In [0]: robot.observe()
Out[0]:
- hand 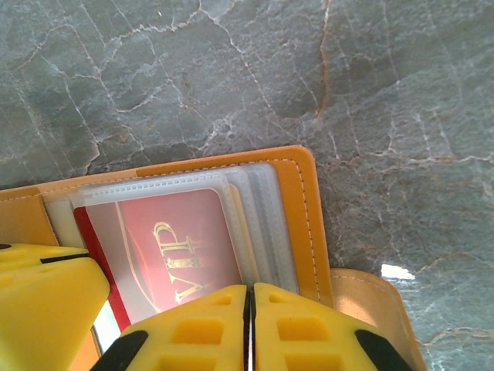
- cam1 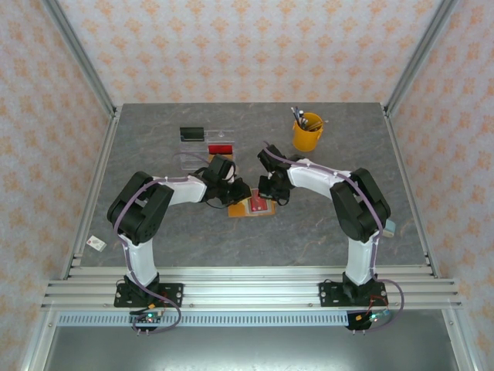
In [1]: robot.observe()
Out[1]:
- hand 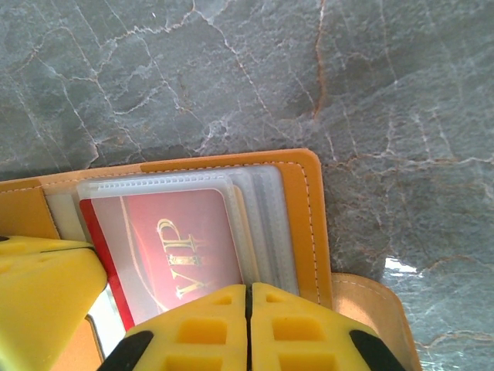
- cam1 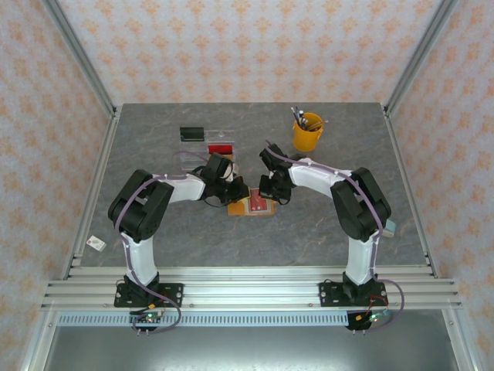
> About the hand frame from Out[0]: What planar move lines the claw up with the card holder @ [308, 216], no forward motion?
16 millimeters right and 26 millimeters up, then it's aligned.
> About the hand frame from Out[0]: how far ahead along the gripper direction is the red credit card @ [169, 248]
9 millimeters along the approach axis.
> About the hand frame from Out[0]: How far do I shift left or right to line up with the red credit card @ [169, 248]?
About 26 millimeters left.
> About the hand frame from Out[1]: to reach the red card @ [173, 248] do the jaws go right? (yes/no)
No
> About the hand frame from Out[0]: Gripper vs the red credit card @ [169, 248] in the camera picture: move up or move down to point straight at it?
Camera frame says up.
